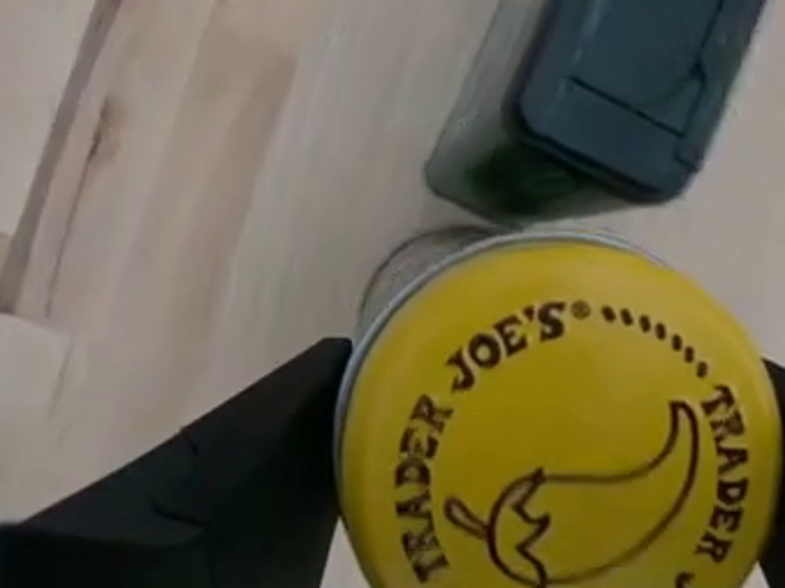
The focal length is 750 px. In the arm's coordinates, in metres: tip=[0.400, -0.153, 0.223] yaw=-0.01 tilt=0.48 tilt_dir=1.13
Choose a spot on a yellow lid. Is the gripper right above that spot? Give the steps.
Yellow lid: pixel (563, 429)
Going straight down, the gripper lands at: (541, 377)
Error right in the picture ≈ -0.006 m (as if seen from straight overhead; perspective puts the point's pixel right of the landing spot)
Error up in the picture ≈ -0.002 m
Picture right, in the arm's axes = (cos(yaw), sin(yaw)) = (cos(-0.01), sin(-0.01)) = (1.000, -0.010)
Picture up, in the arm's axes = (-sin(yaw), cos(yaw)) = (0.010, 1.000)
Move = error right * picture right + error up * picture up = -0.006 * (1.000, -0.010) + (-0.002) * (0.010, 1.000) = (-0.006, -0.002) m
Target = tip + move = (0.400, -0.153) + (-0.006, -0.002) = (0.394, -0.155) m
Length of the move = sqrt((-0.006)^2 + (-0.002)^2) = 0.006 m
Lined up (within 0.02 m)? 0.006 < 0.02, so yes
